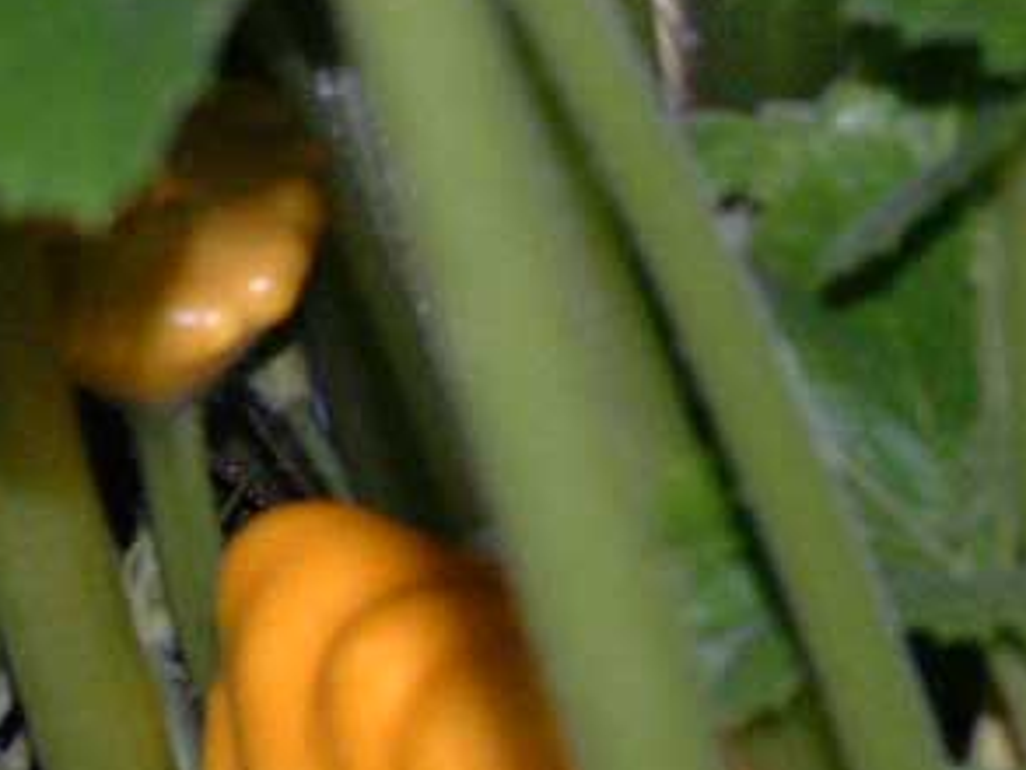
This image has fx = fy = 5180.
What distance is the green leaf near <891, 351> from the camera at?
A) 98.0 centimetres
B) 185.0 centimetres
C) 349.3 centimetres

A) 98.0 centimetres

